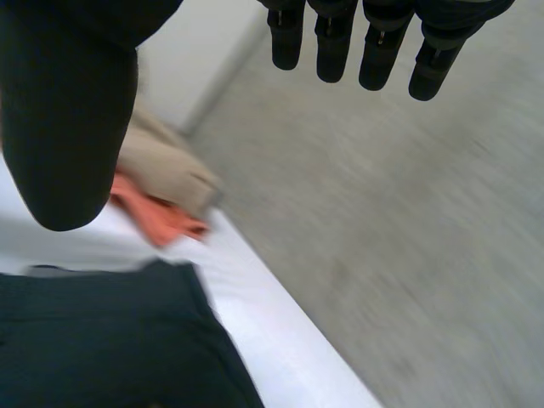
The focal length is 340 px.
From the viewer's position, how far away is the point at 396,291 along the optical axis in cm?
57.0

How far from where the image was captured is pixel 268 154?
78.3 cm

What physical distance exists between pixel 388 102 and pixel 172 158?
1.380 feet

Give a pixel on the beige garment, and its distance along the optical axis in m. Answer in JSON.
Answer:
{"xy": [166, 170], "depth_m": 0.556}

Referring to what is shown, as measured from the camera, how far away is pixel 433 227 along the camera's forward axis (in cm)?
56.0

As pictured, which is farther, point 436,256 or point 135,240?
point 436,256

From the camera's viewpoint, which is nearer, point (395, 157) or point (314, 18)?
point (395, 157)

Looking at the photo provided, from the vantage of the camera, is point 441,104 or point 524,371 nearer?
point 524,371

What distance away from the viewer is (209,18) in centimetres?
82.0

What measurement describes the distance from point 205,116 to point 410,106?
54.3 centimetres

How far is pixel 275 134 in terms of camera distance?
785mm

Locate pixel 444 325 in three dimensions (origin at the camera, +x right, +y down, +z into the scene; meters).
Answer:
(0.275, 0.196, 0.521)

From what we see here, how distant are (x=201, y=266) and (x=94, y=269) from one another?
18.3cm

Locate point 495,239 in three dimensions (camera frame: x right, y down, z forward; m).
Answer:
(0.348, 0.058, 0.509)

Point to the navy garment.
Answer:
[111, 341]

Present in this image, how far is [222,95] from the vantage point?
0.92 m

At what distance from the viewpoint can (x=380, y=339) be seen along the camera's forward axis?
0.57 metres

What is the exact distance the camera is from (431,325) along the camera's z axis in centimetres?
53.1

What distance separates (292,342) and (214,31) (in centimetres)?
74.4
